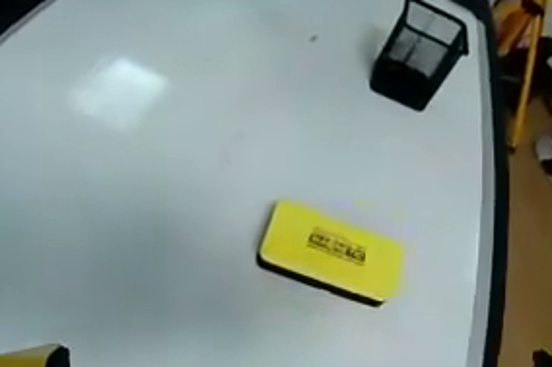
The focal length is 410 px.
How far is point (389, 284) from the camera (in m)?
0.298
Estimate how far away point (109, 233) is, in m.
0.288
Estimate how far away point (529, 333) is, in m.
1.255
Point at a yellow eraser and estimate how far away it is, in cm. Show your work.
Location: (327, 255)
Edge pixels: (267, 231), (399, 278)
Span in pixels = sqrt((399 - 267)^2 + (278 - 231)^2) = 140 px
Actual span: about 10.7 cm
Depth = focal length * actual span / span in pixels = 410 * 10.7 / 140 = 31.3 cm
